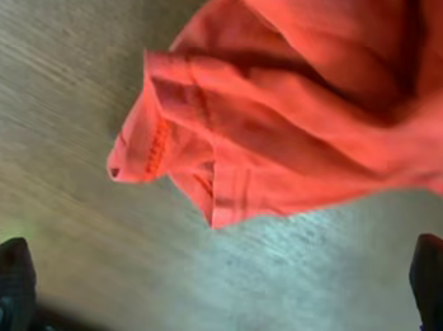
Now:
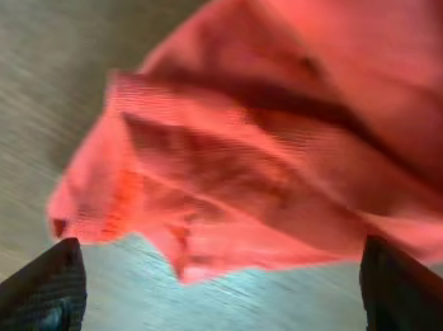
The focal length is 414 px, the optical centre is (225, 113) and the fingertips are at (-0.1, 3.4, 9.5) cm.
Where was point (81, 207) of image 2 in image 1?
[129, 151]
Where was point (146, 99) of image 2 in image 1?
[167, 65]
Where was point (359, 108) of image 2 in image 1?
[309, 60]
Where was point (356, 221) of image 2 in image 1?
[324, 149]
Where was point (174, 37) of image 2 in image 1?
[188, 26]
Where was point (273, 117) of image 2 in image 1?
[253, 71]
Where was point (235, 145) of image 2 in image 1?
[231, 95]
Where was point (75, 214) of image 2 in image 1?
[125, 160]
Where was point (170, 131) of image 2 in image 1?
[184, 87]
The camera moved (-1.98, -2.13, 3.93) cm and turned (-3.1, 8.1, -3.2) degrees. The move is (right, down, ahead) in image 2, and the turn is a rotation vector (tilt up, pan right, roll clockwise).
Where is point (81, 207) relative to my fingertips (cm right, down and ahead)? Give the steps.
Same point in image 1: (129, 151)
Lens distortion: small
Corrected for the turn = (129, 151) rotated by (3.1, -8.1, 3.2) degrees = (64, 122)
Parallax in y = 122 - 207 = -85 px
Pixels from centre = 122 - 113 = 9 px
Depth = (focal length * move down - pixels from centre * move ahead) / parallax = (414 * (-2.13) - 9 * 3.93) / (-85) = (-881.82 - 35.37) / (-85) = -917.19 / (-85) = 10.8 cm
Right of the camera = (x - centre x) * depth / focal length = (81 - 225) * 10.8 / 414 = -3.8 cm
Down from the camera = (y - centre y) * depth / focal length = (207 - 113) * 10.8 / 414 = 2.5 cm
Offset = (right, down, depth) - fingertips = (-3.8, 2.5, 10.8) - (-0.1, 3.4, 9.5) = (-3.7, -0.9, 1.3) cm
If I closed now, would that point be between the fingertips? no
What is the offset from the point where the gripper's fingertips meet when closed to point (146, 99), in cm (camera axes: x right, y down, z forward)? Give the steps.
Same point in image 1: (167, 65)
Lens distortion: small
Corrected for the turn = (167, 65) rotated by (3.1, -8.1, 3.2) degrees = (109, 35)
Parallax in y = 35 - 99 = -64 px
Pixels from centre = 35 - 113 = -78 px
Depth = (focal length * move down - pixels from centre * move ahead) / parallax = (414 * (-2.13) - (-78) * 3.93) / (-64) = (-881.82 - (-306.54)) / (-64) = -575.28 / (-64) = 9.0 cm
Right of the camera = (x - centre x) * depth / focal length = (146 - 225) * 9.0 / 414 = -1.7 cm
Down from the camera = (y - centre y) * depth / focal length = (99 - 113) * 9.0 / 414 = -0.3 cm
Offset = (right, down, depth) - fingertips = (-1.7, -0.3, 9.0) - (-0.1, 3.4, 9.5) = (-1.6, -3.7, -0.5) cm
If I closed now, would that point be between the fingertips? no
